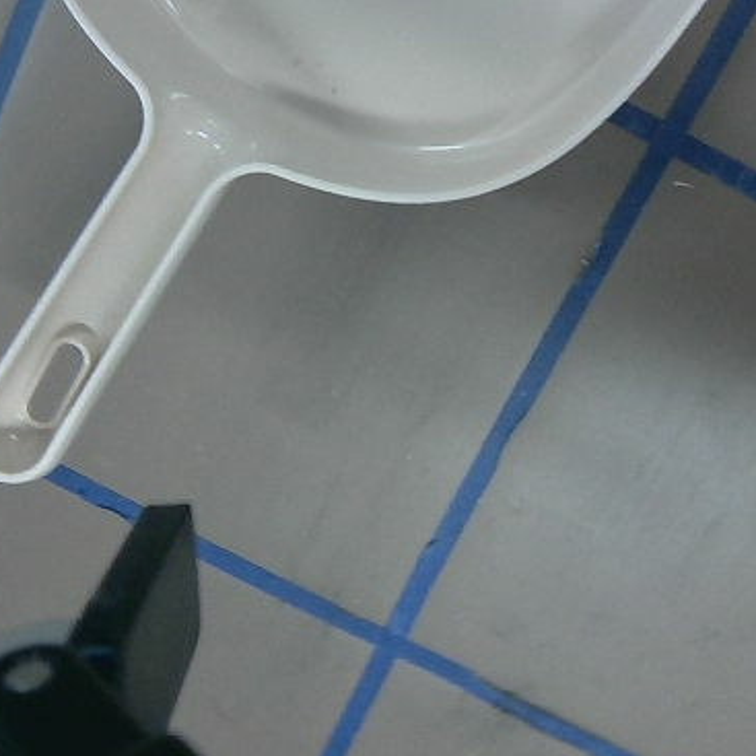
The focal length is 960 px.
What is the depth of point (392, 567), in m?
0.40
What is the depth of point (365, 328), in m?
0.38
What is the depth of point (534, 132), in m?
0.35
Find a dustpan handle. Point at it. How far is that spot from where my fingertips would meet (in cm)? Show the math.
Where the fingertips would meet: at (483, 509), depth ≈ 15.9 cm
Dustpan handle: at (19, 427), depth ≈ 30.7 cm
Ahead = object depth - fingertip depth = 30.7 - 15.9 = 14.8 cm
Right of the fingertips ≈ -13.7 cm
Down from the fingertips ≈ 1.0 cm
Total distance = sqrt(ahead^2 + right^2 + down^2) = sqrt(14.8^2 + (-13.7)^2 + 1.0^2) = 20.2 cm
